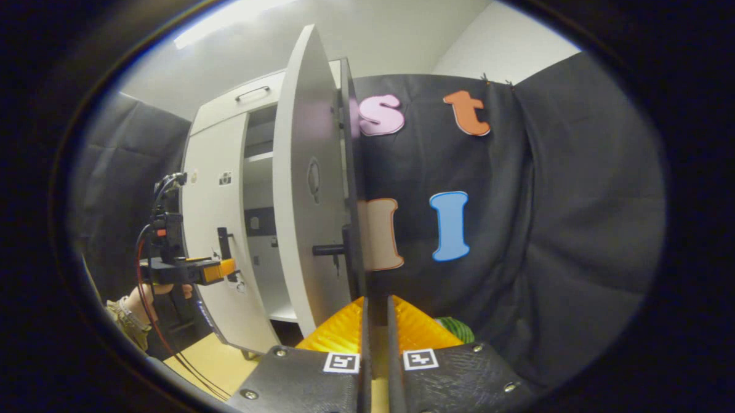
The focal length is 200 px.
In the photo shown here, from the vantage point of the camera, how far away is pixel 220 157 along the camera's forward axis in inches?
14.73

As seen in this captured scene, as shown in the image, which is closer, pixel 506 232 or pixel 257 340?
pixel 257 340

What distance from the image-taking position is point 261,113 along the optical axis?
39.9cm

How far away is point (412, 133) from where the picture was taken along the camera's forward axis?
2.266 ft

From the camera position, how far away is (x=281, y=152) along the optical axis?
12.7 centimetres

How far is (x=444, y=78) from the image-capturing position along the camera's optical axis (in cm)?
67.5

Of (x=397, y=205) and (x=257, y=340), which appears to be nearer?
(x=257, y=340)

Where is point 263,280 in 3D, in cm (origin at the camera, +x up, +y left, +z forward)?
(-31.1, 40.0, 62.6)

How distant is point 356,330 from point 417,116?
31.44 inches

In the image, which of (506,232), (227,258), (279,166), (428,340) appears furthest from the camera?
(506,232)

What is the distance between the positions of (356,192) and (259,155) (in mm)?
236

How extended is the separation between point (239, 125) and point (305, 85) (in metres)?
0.35

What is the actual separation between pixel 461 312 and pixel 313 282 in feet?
2.79

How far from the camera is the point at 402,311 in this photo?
111 millimetres

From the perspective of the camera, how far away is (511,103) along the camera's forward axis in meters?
0.58

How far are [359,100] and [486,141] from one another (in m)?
0.55

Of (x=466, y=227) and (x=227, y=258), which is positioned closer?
(x=227, y=258)

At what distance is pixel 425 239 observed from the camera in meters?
0.68

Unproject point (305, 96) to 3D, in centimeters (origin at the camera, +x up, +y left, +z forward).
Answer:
(12.1, 6.0, 15.7)

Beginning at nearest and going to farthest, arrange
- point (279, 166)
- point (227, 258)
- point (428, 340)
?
1. point (428, 340)
2. point (279, 166)
3. point (227, 258)

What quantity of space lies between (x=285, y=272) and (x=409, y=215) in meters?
0.60

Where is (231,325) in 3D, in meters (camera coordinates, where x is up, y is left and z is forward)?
(-0.392, 0.415, 0.378)

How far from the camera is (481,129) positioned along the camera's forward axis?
0.64 meters
